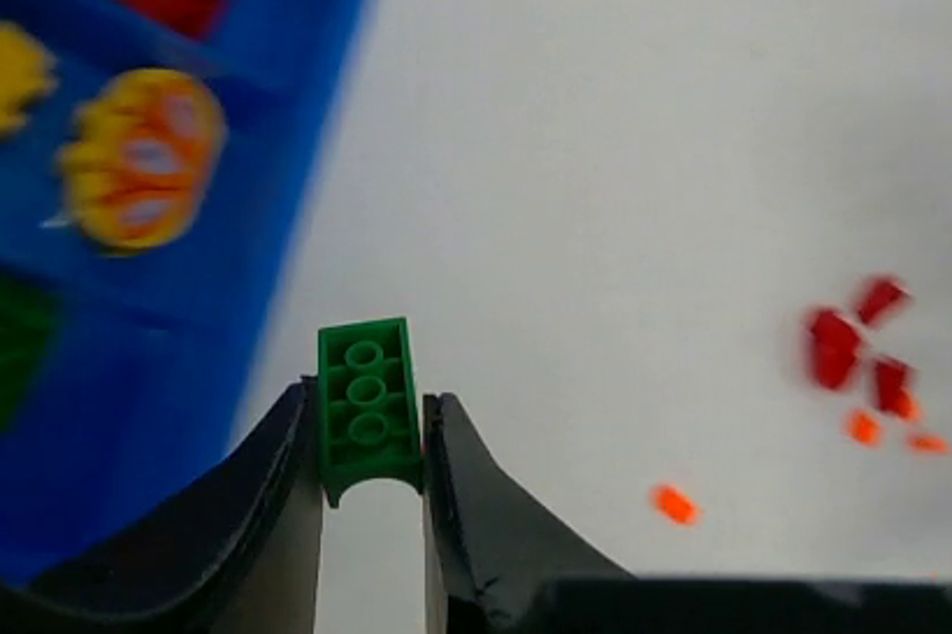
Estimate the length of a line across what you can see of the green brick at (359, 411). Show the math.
Physical size ≈ 1.3 cm
Endpoints: (322, 414), (417, 408)
Apparent size = √((417 − 322)² + (414 − 408)²) = 95 px
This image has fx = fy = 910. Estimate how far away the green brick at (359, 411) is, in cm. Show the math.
Distance = focal length × physical size ÷ apparent size = 910 × 1.3 ÷ 95 = 12.5 cm
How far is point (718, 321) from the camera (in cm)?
50.5
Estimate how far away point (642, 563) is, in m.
0.471
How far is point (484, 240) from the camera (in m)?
0.423
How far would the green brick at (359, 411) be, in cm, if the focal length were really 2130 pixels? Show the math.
Distance = focal length × physical size ÷ apparent size = 2130 × 1.3 ÷ 95 = 29.1 cm
